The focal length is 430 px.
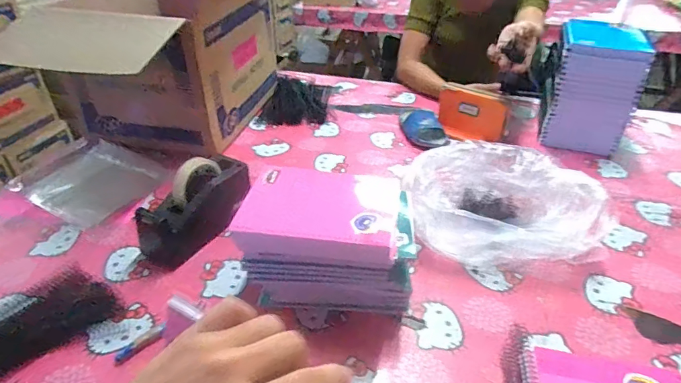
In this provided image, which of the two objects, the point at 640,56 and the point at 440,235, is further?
the point at 640,56

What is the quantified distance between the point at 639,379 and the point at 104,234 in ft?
2.635

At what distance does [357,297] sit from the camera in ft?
1.976

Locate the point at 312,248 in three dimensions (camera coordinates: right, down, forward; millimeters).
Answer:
(-37, 77, 573)

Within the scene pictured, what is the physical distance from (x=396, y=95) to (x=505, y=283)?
2.500 feet

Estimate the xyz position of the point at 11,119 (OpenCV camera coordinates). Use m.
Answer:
(-1.618, -0.355, 2.116)

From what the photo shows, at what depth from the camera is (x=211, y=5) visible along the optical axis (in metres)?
0.818

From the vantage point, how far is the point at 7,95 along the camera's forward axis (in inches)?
80.47

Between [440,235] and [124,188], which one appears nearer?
[440,235]

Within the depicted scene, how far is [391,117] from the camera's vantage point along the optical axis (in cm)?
116.2

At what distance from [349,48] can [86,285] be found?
2.359 m

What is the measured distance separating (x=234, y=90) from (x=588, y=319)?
32.66 inches

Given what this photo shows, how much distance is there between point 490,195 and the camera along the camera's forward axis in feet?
2.664

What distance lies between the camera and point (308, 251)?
57.5cm

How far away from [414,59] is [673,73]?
1757 millimetres

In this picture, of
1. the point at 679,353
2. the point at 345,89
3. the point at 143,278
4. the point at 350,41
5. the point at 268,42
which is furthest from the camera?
the point at 350,41

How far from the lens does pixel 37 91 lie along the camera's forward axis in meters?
2.160

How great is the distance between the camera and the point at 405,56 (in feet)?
4.358

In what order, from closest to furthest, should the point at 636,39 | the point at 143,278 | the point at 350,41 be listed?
the point at 143,278
the point at 636,39
the point at 350,41

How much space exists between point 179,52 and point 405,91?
679 millimetres

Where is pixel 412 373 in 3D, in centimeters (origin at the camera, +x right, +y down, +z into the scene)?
(9.0, 22.9, 54.2)

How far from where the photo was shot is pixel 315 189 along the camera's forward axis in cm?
61.7
